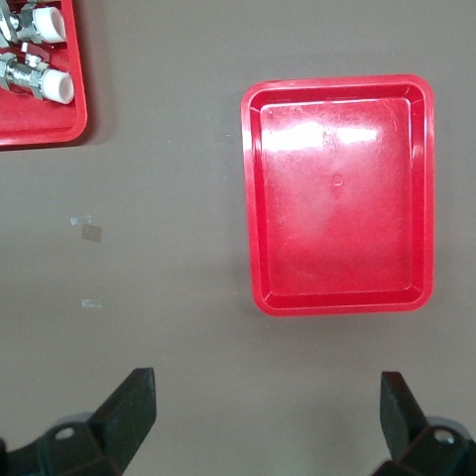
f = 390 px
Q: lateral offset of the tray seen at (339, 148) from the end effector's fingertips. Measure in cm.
7.6 to the right

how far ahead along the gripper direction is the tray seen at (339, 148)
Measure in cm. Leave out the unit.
40.8

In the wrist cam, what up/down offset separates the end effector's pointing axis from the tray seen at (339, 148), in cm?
14.5 up

